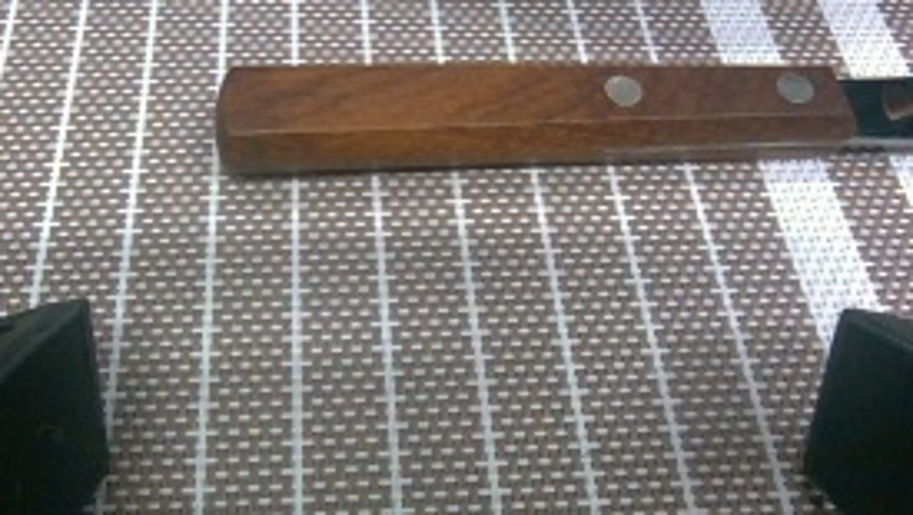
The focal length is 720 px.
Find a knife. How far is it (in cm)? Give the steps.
Location: (317, 117)
Edge pixels: (653, 66), (654, 156)
Span in pixels = √((654 - 653)² + (156 - 66)²) = 90 px
True span ≈ 1.5 cm
Depth = focal length · true span / span in pixels = 720 · 1.5 / 90 = 12.0 cm
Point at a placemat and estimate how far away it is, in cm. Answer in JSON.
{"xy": [459, 496], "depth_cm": 9.4}
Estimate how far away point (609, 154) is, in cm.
11.5
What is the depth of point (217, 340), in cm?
10.3
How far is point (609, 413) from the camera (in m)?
0.10
